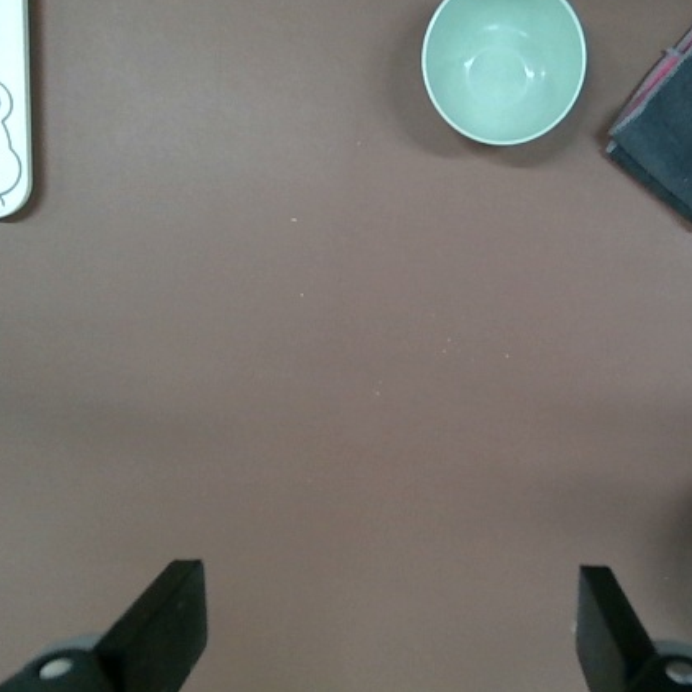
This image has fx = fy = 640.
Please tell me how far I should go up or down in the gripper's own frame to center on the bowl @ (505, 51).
up 25.2 centimeters
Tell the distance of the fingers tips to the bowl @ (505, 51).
approx. 44.6 centimeters
